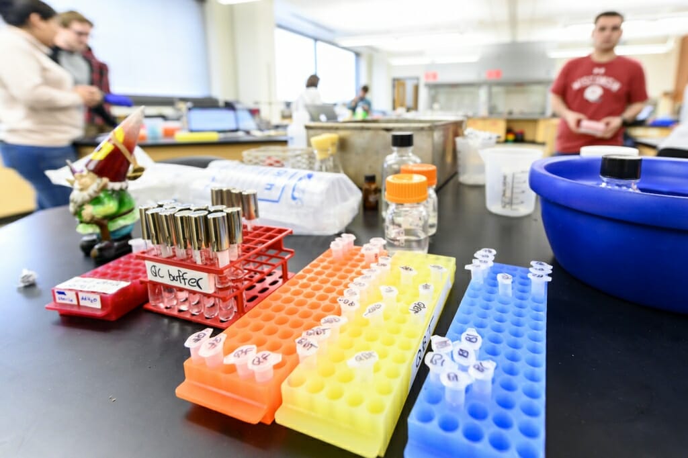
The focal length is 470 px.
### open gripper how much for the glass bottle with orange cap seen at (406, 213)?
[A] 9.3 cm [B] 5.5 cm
[B] 5.5 cm

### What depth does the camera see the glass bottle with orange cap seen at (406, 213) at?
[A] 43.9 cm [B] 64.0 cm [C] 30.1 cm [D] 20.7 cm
[B] 64.0 cm

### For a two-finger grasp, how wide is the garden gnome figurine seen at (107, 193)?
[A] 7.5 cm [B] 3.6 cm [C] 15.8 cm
[A] 7.5 cm

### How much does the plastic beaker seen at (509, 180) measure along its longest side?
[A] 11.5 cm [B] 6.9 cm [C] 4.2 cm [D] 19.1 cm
[A] 11.5 cm

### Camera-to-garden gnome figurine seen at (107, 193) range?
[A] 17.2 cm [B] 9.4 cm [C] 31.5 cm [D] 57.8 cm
[D] 57.8 cm

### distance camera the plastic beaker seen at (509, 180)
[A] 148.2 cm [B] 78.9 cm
[B] 78.9 cm

